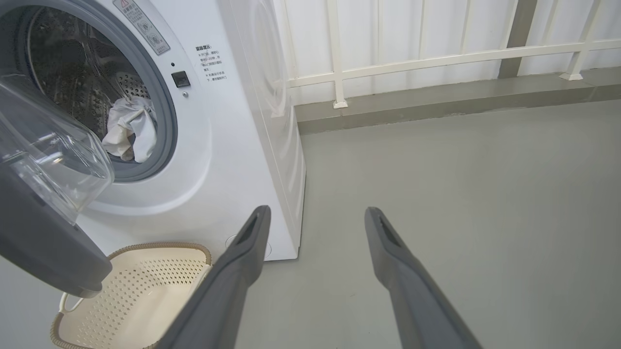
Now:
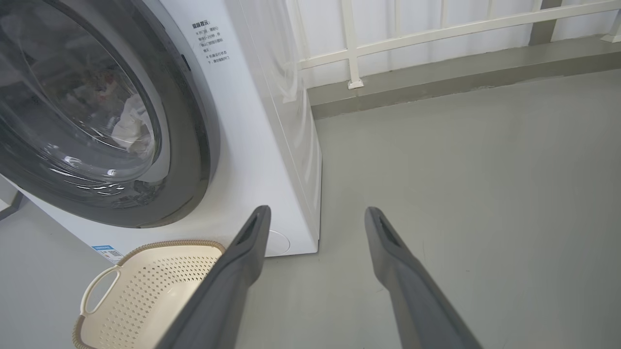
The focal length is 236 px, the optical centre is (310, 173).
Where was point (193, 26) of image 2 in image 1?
[196, 48]
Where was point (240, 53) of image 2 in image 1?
[236, 74]
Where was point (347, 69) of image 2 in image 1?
[333, 90]
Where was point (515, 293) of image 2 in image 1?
[472, 297]
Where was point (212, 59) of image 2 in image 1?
[211, 77]
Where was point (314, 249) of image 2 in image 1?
[295, 255]
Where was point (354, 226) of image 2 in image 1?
[332, 235]
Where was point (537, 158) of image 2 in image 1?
[498, 179]
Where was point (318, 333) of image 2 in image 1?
[293, 334]
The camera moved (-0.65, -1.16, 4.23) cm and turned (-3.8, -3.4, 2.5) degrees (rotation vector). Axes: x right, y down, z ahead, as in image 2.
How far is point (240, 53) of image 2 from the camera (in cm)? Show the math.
Same point in image 1: (236, 74)
Lens distortion: small
Without the rotation = (236, 74) rotated by (3.8, 3.4, -2.5) degrees = (245, 60)
Parallax in y = 60 − 53 = 7 px, too small to triangulate
Depth ≈ 28.3 cm
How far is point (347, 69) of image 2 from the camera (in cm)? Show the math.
Same point in image 1: (333, 90)
Lens distortion: small
Without the rotation = (333, 90) rotated by (3.8, 3.4, -2.5) degrees = (344, 70)
Parallax in x = 344 − 347 = -3 px, too small to triangulate
Depth ≈ 109.5 cm
